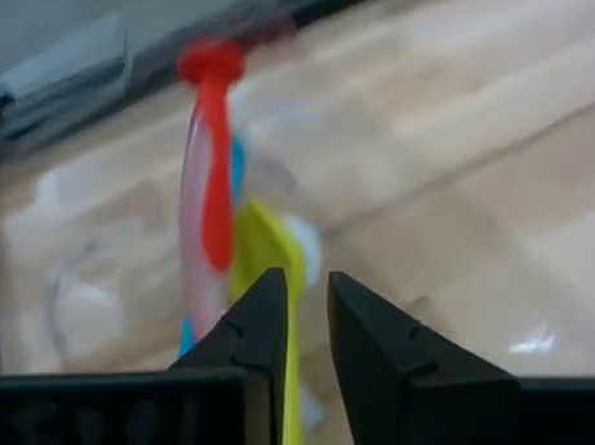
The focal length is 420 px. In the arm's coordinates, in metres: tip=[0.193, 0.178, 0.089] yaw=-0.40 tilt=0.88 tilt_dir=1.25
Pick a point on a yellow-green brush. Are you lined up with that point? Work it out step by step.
Yellow-green brush: pixel (266, 243)
Where the gripper would land if it went straight down: (313, 349)
Error right in the image ≈ -0.015 m
Error up in the image ≈ 0.028 m
Image right, in the arm's axes = (cos(yaw), sin(yaw)) = (cos(-0.40), sin(-0.40)) = (0.921, -0.389)
Image up, in the arm's axes = (-sin(yaw), cos(yaw)) = (0.389, 0.921)
Move = error right * image right + error up * image up = -0.015 * (0.921, -0.389) + 0.028 * (0.389, 0.921) = (-0.003, 0.032) m
Target = tip + move = (0.193, 0.178) + (-0.003, 0.032) = (0.190, 0.210) m
Distance to move = sqrt((-0.003)^2 + 0.032^2) = 0.032 m
Lined up (within 0.02 m)? 0.032 >= 0.02, so no
